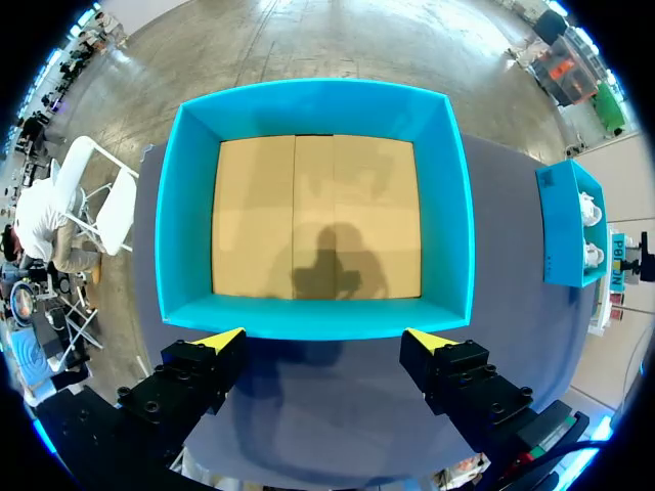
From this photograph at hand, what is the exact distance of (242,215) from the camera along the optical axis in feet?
1.104

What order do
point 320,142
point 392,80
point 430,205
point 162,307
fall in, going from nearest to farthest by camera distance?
point 162,307 < point 430,205 < point 320,142 < point 392,80

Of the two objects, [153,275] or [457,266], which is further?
[153,275]

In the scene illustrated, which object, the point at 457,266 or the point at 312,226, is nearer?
the point at 457,266

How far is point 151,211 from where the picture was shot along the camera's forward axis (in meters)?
0.341

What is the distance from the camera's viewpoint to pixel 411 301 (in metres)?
0.315

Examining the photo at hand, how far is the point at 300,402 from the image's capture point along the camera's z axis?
13.49 inches

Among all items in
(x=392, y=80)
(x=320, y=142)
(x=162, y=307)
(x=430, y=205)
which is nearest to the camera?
(x=162, y=307)

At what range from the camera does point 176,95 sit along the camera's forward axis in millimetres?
1065

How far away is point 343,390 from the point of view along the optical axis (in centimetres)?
34.3

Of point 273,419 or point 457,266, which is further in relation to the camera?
point 273,419

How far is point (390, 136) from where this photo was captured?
1.076 ft

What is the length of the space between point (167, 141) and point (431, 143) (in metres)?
0.523

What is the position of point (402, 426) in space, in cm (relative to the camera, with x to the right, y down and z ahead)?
(17.2, 39.4, 34.3)

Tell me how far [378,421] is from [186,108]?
65.9 centimetres

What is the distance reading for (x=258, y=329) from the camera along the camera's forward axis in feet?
0.672

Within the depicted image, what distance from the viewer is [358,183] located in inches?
13.31

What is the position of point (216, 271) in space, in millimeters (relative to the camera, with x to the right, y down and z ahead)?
(-188, 36, 337)

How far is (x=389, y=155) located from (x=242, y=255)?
0.985 ft

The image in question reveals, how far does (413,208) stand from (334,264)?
6.48 inches

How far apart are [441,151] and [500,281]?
12.16 inches

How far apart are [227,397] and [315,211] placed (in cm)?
42.3

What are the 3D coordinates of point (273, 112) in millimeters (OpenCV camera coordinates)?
(-77, -204, 265)
